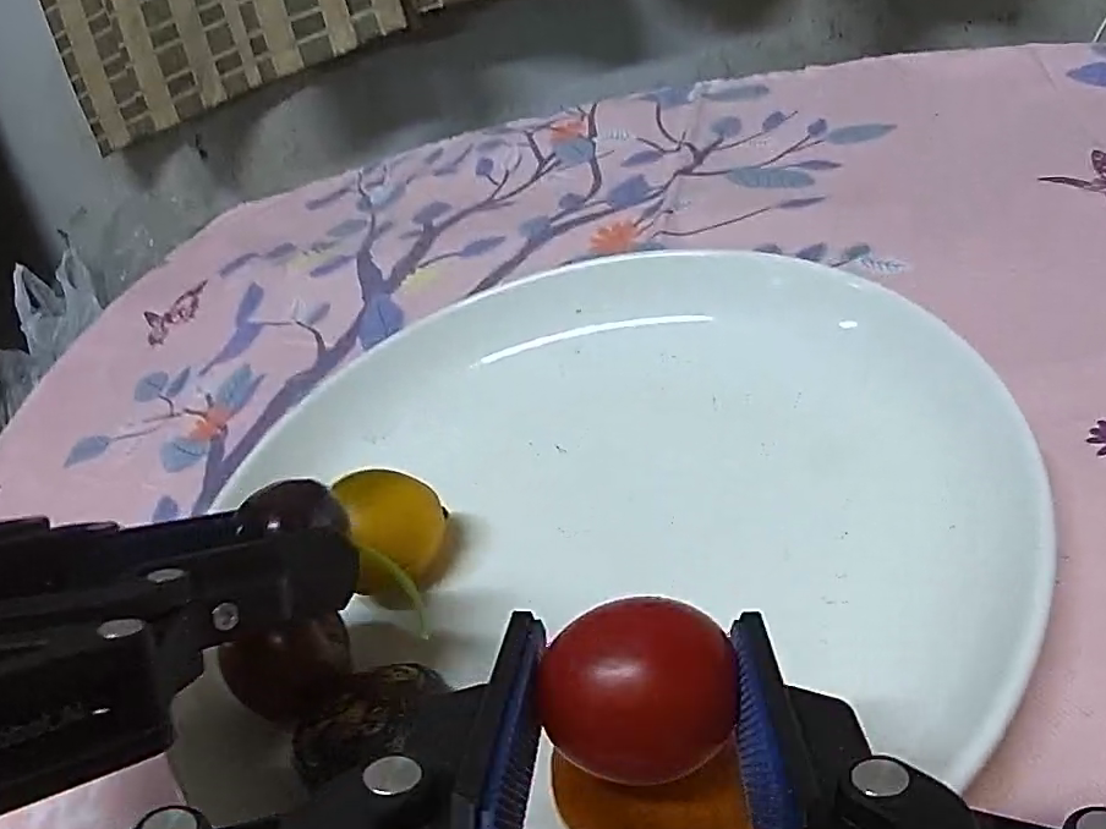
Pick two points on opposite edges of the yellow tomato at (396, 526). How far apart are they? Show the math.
Real size ≈ 4.3 cm
Edges: (381, 468), (419, 610)
Size in pixels = √((419 − 381)² + (610 − 468)²) = 147 px
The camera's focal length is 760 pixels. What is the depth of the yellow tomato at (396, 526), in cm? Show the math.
Depth = focal length × real size ÷ size in pixels = 760 × 4.3 ÷ 147 = 22.2 cm
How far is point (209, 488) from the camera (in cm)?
29.8
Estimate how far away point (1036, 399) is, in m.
0.220
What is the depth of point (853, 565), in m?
0.193
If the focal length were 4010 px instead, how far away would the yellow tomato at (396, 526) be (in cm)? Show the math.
Depth = focal length × real size ÷ size in pixels = 4010 × 4.3 ÷ 147 = 117.3 cm
